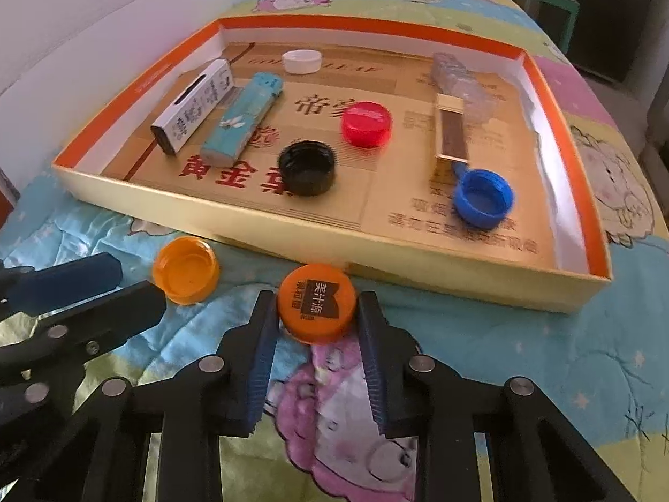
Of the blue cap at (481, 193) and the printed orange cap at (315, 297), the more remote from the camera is the blue cap.
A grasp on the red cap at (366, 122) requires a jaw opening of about 3 cm.
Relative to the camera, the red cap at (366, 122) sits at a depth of 18 cm.
